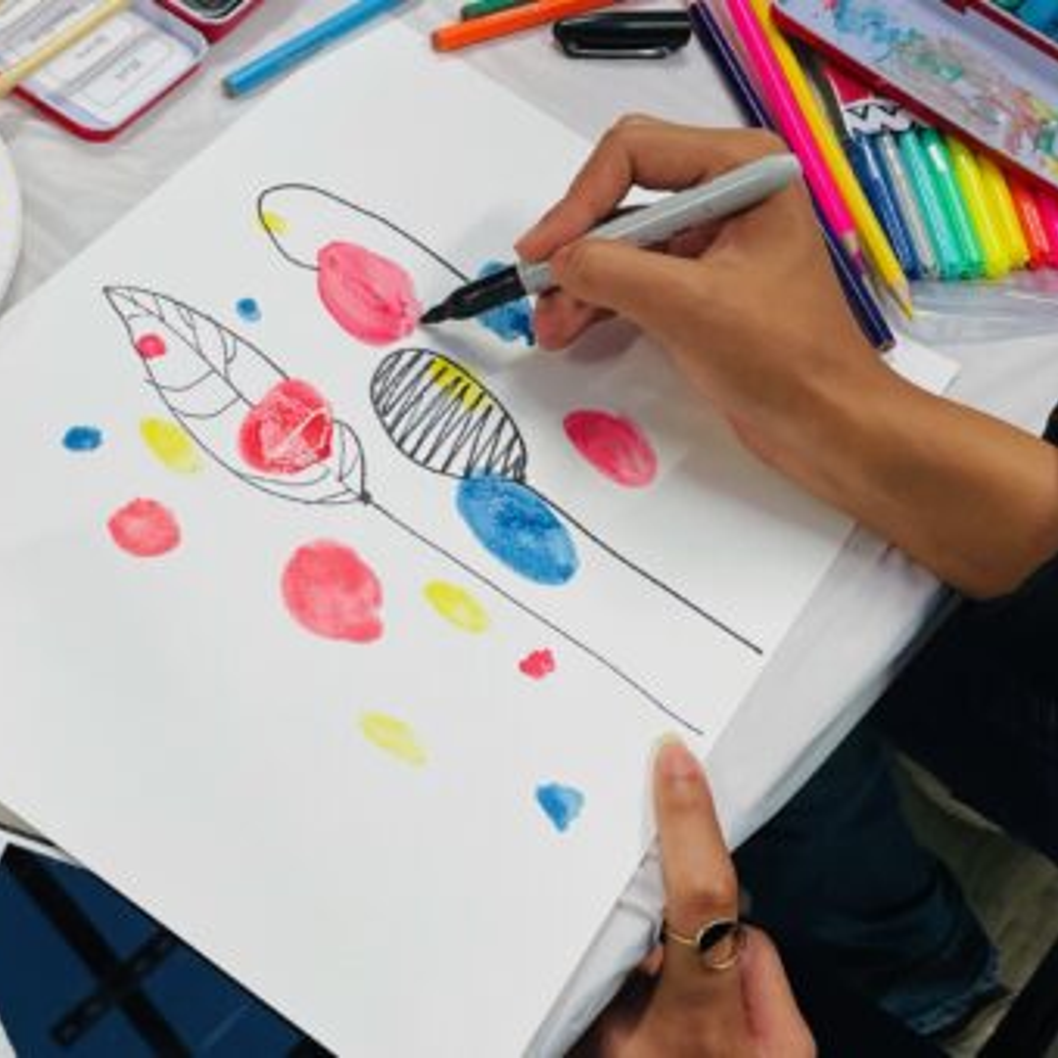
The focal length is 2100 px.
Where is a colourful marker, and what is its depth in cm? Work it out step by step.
Pixel: (950, 197)
Edges: (928, 129), (975, 275)
Span in pixels = sqrt((975 - 928)^2 + (275 - 129)^2) = 153 px
Actual span ≈ 5.8 cm
Depth = focal length * actual span / span in pixels = 2100 * 5.8 / 153 = 79.6 cm
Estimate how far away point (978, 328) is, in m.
0.763
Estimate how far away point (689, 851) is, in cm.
64.3
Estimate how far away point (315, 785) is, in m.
0.642
